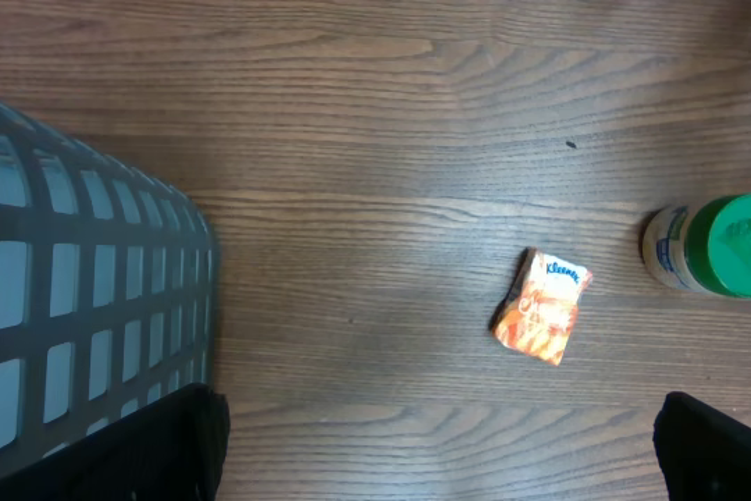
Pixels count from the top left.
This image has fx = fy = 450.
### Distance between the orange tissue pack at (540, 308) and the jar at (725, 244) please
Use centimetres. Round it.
Around 12 cm

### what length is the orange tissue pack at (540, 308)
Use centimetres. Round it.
Around 7 cm

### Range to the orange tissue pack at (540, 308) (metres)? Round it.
Around 0.32 m

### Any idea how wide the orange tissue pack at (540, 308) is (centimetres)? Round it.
Around 5 cm

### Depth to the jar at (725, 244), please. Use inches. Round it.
Around 11 in

